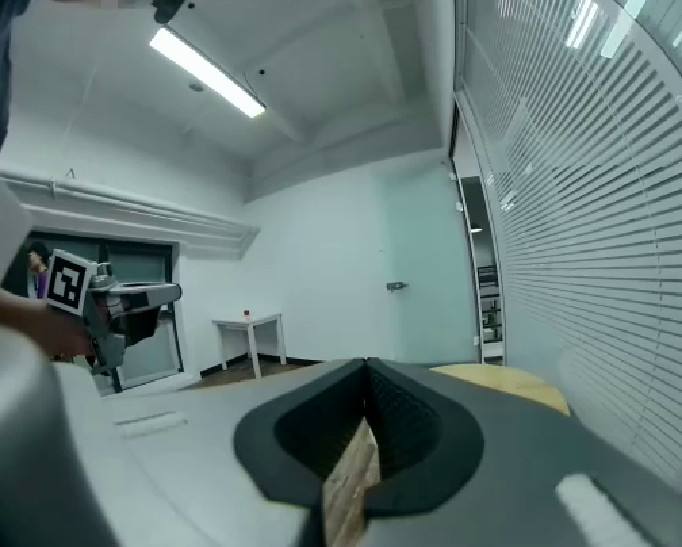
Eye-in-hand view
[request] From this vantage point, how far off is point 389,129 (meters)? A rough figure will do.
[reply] Close to 2.13 meters.
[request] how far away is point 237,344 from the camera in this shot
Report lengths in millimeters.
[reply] Close to 2952 millimeters.
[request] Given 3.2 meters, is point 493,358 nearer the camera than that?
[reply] Yes.
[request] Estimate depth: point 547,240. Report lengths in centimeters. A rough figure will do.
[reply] Approximately 50 centimeters.
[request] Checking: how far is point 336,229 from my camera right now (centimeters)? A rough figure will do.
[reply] About 240 centimeters.
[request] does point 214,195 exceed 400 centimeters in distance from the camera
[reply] No.
